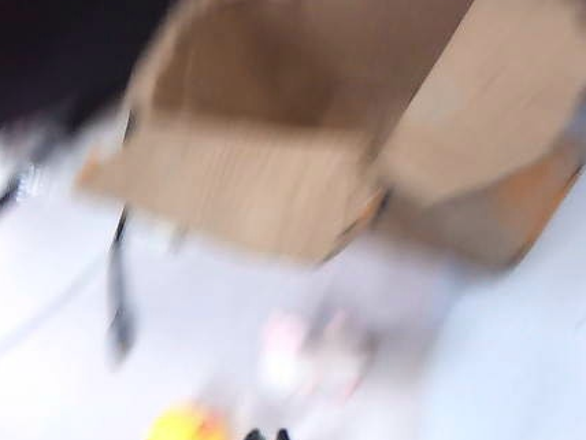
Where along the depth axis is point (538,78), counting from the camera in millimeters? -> 219
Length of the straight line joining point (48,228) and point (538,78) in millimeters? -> 470
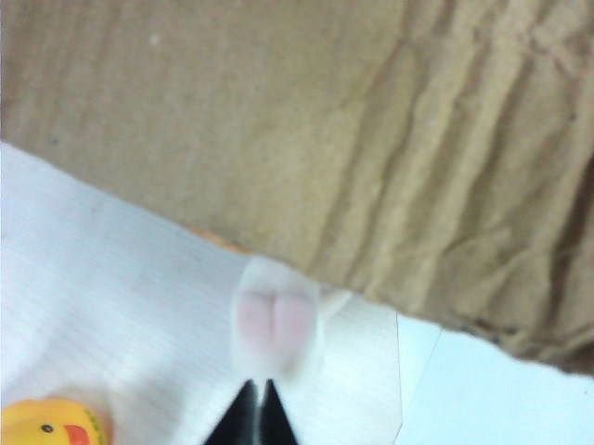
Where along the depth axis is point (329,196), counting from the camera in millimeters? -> 66
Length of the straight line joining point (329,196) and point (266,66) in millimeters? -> 22
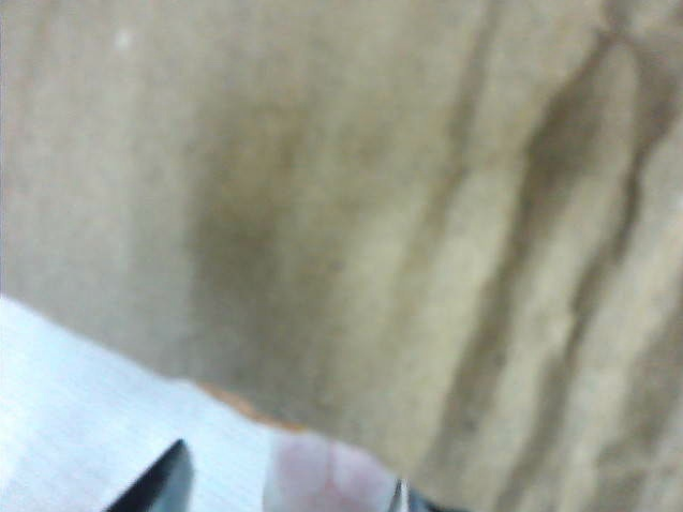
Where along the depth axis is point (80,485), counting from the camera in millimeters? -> 141
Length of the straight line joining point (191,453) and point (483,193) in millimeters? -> 134
